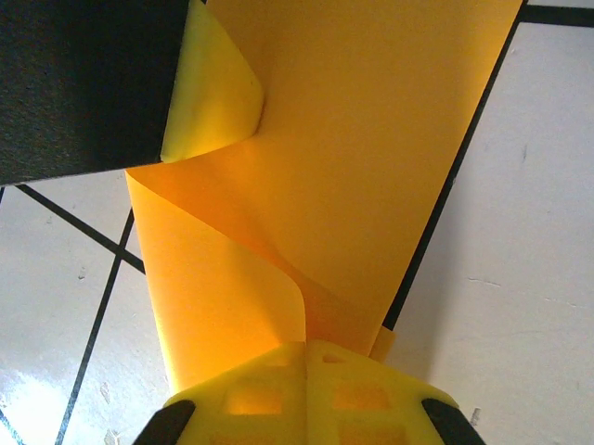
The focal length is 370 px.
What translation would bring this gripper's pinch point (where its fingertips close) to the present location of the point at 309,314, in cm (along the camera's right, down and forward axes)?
(0.1, -1.1, 0.5)

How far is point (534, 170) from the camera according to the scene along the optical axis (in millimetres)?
77

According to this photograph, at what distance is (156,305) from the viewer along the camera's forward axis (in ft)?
0.411

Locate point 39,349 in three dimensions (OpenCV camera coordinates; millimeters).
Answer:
(-112, 54, 159)

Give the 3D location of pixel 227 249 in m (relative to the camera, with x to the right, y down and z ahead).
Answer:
(-0.021, 0.007, 0.112)

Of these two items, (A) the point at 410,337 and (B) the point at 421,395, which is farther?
(A) the point at 410,337

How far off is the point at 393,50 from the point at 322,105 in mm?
23

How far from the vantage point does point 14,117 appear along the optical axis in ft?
0.206

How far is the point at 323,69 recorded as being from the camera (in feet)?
0.337

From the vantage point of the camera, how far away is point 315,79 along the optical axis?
0.341 feet

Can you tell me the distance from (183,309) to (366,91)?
0.283 feet

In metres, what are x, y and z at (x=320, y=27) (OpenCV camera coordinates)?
(0.007, -0.057, 0.104)

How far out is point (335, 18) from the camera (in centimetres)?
10.2

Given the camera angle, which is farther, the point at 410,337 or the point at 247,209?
the point at 247,209

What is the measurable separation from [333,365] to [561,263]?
0.051 metres

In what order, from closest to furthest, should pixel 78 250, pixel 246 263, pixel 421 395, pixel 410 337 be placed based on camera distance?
pixel 421 395 < pixel 410 337 < pixel 246 263 < pixel 78 250

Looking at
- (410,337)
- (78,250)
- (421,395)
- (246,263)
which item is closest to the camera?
(421,395)

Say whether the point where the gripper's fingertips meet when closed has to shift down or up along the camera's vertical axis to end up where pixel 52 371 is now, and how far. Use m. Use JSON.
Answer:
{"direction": "down", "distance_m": 0.027}

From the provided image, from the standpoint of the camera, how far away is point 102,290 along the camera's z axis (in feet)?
0.464

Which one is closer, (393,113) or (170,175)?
(393,113)

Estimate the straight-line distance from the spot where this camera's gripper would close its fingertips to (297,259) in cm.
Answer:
2.7

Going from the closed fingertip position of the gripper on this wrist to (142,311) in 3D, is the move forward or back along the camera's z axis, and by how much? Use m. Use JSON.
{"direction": "forward", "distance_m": 0.037}

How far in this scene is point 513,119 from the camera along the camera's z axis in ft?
0.262

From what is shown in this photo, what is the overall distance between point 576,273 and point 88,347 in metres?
0.159

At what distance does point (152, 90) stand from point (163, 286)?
0.071 meters

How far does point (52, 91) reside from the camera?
0.065 m

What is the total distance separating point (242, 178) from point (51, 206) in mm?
107
